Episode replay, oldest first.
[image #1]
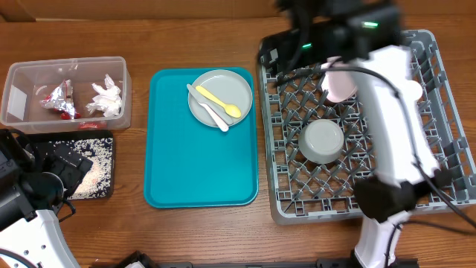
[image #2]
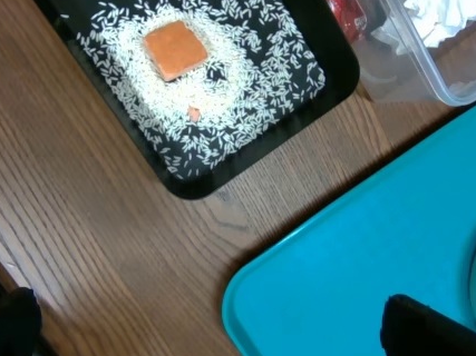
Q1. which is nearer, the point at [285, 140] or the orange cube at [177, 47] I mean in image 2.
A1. orange cube at [177, 47]

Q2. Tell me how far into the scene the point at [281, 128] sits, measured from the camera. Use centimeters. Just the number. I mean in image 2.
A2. 33

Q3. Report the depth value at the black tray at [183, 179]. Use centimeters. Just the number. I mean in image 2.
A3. 31

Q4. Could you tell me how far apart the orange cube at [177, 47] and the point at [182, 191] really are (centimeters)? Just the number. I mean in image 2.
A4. 12

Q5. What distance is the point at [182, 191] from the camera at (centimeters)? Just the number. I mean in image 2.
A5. 31

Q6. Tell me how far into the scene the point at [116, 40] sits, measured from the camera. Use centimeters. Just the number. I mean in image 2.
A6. 29

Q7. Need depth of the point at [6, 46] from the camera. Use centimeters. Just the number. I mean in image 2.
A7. 27

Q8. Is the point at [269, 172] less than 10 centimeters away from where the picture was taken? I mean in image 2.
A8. No.

